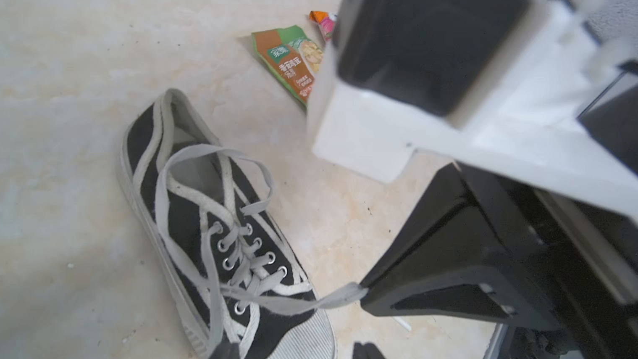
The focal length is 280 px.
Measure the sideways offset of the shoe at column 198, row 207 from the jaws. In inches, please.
Left: 2.4 in

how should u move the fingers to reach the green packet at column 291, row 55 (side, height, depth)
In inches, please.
Right: 0.2 in, up: 2.6 in and forward: 14.7 in

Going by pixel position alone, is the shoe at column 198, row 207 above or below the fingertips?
Above

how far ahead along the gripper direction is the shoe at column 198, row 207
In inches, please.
Roughly 4.1 in

